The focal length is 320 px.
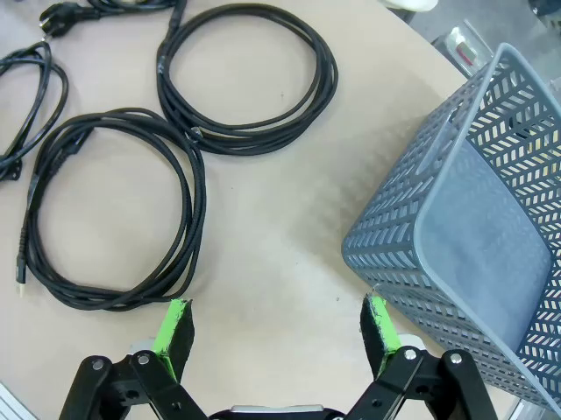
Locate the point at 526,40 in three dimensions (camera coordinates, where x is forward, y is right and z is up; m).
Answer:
(1.588, 1.868, 1.338)

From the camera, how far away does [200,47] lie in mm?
268

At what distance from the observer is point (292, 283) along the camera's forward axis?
0.837 feet

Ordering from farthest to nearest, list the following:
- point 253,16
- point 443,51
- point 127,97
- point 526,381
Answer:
point 443,51 → point 253,16 → point 127,97 → point 526,381

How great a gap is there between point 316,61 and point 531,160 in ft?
0.821

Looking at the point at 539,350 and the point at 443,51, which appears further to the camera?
the point at 443,51

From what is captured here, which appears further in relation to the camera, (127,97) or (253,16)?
(253,16)

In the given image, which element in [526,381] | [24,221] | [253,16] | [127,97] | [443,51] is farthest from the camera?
[443,51]

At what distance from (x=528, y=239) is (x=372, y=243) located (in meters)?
0.275

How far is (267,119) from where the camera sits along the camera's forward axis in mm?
270

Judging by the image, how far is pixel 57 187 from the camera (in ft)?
0.746

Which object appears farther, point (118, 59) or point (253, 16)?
point (253, 16)

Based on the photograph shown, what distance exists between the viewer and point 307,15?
295 millimetres

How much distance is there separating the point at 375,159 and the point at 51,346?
34.2 centimetres

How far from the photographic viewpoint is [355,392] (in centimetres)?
25.3

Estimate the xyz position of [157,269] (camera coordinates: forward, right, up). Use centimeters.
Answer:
(21.7, -8.9, -3.8)

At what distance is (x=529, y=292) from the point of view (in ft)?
0.994

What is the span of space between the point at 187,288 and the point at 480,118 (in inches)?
12.68

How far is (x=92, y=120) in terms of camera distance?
0.221 m

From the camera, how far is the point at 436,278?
0.467 feet

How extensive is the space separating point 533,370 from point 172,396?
384 mm

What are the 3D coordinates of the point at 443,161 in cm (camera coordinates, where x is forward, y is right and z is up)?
(15.5, 8.9, 3.0)

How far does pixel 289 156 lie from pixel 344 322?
0.495 ft
